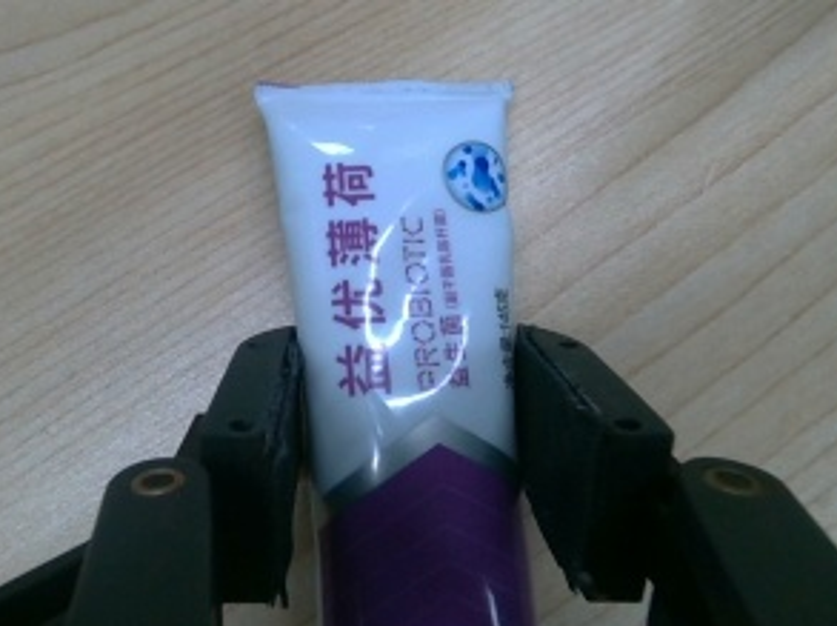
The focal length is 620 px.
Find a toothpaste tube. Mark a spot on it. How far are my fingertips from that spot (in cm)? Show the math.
Where the fingertips would meet: at (396, 384), depth ≈ 11.4 cm
Toothpaste tube: at (387, 150), depth ≈ 8.7 cm
Forward = object depth − fingertip depth = 8.7 − 11.4 = -2.7 cm
Right of the fingertips ≈ -0.3 cm
Down from the fingertips ≈ -3.5 cm
Total distance = √(forward² + right² + down²) = √((-2.7)² + (-0.3)² + (-3.5)²) = 4.4 cm
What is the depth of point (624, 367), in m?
0.113
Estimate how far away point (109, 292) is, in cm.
11.7
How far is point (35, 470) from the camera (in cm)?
11.3
